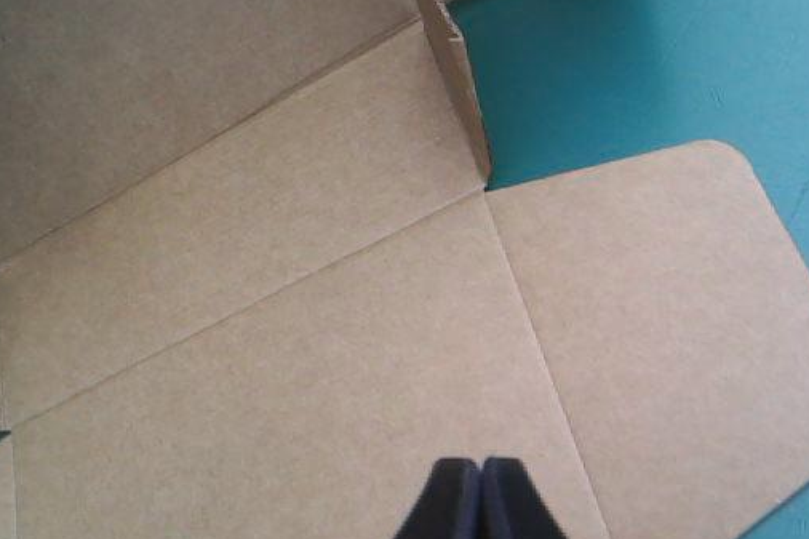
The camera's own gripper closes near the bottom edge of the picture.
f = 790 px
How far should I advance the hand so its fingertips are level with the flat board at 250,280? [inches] Approx. 9.9 in
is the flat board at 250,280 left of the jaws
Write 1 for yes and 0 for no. 1
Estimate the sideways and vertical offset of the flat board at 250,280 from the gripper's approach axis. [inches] Left by 4.2 in; down by 1.9 in
